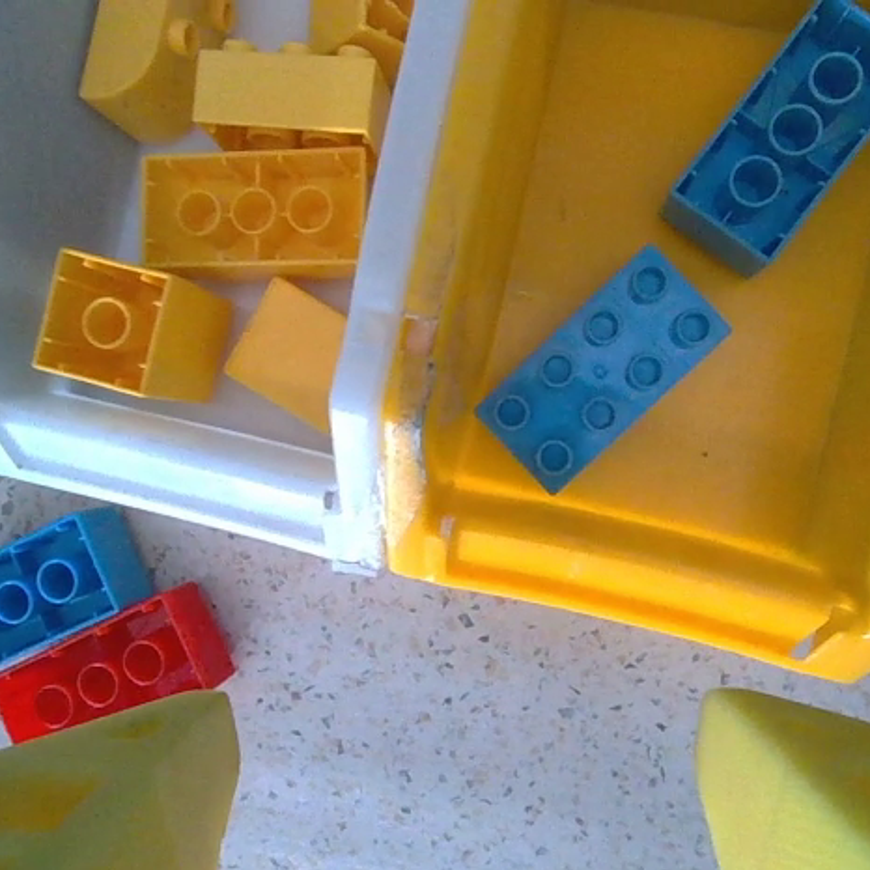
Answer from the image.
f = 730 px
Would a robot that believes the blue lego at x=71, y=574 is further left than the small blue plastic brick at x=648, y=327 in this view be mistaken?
no
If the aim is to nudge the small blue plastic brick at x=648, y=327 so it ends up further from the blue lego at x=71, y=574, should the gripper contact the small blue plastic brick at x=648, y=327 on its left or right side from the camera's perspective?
left
